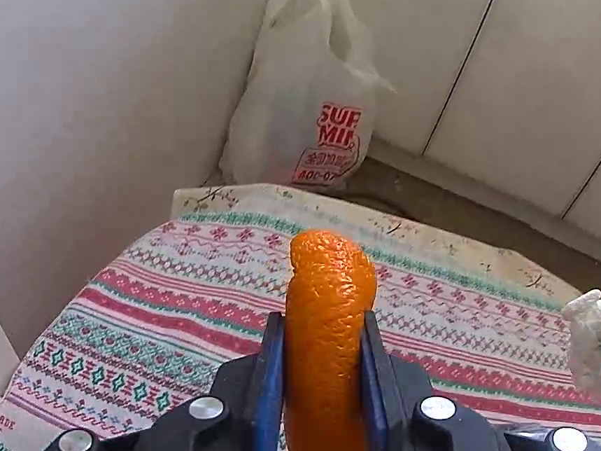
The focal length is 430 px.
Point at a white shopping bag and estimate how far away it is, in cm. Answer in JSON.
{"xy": [301, 125], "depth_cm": 76.4}
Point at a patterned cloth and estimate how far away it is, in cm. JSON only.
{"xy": [184, 302], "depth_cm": 34.4}
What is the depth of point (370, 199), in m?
0.942
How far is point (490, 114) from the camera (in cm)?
87.4
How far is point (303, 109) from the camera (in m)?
0.749
